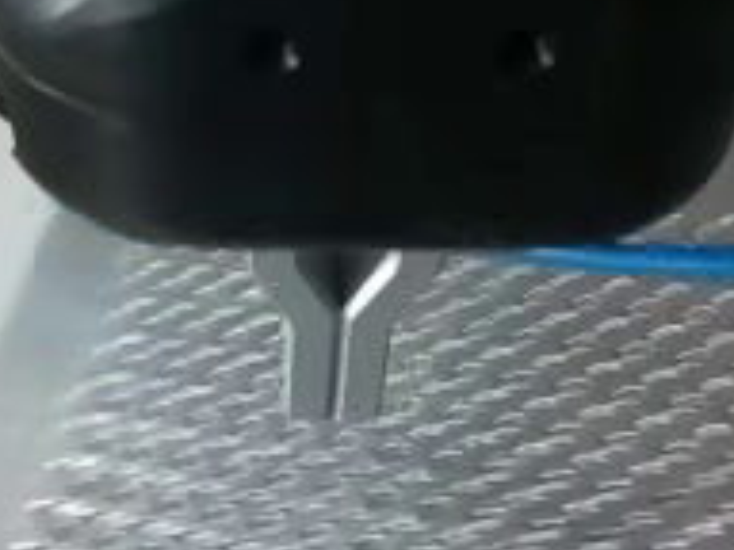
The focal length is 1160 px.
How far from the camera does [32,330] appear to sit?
51.4 cm

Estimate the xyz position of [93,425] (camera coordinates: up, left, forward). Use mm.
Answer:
(-63, 115, 477)

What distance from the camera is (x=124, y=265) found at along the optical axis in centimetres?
52.6

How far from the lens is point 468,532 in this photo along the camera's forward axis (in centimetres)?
42.2

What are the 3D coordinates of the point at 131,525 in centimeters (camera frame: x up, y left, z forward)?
(-9.9, 9.2, 44.6)

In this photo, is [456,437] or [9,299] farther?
[9,299]

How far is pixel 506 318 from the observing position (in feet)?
1.558

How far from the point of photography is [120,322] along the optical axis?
1.663 ft

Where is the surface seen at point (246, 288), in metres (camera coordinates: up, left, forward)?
(-0.006, 0.053, 0.506)

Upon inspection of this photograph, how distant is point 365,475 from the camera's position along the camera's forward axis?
1.453ft

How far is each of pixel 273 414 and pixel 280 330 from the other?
0.040 metres

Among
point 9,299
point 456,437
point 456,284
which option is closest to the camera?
point 456,437

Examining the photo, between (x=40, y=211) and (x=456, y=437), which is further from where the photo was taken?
(x=40, y=211)

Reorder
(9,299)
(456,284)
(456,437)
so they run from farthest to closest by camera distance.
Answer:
1. (9,299)
2. (456,284)
3. (456,437)

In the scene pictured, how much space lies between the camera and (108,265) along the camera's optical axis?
528 mm

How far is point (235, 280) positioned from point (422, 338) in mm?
90

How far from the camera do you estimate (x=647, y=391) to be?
0.445 m

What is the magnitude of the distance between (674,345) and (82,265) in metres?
0.262

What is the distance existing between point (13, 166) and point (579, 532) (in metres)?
0.342

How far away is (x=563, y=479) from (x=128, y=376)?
7.34 inches

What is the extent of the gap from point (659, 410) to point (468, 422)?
69mm

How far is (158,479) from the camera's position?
1.496ft

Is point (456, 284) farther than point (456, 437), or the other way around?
point (456, 284)
